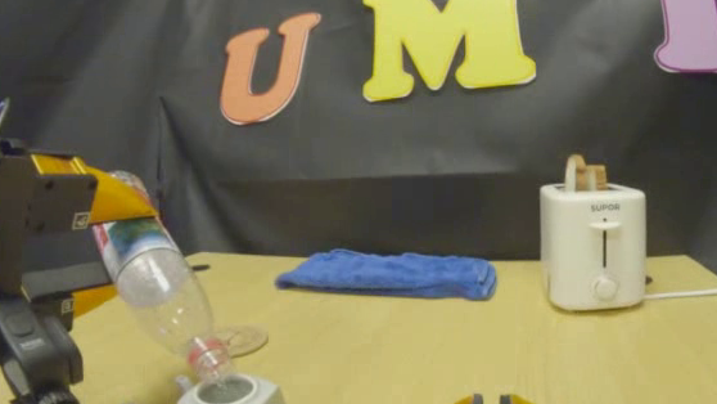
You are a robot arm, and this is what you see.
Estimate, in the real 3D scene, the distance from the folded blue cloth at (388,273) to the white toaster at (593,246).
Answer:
It's about 0.334 meters.
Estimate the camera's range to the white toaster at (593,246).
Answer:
0.416 meters or so.
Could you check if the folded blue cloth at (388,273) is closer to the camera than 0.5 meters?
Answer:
No
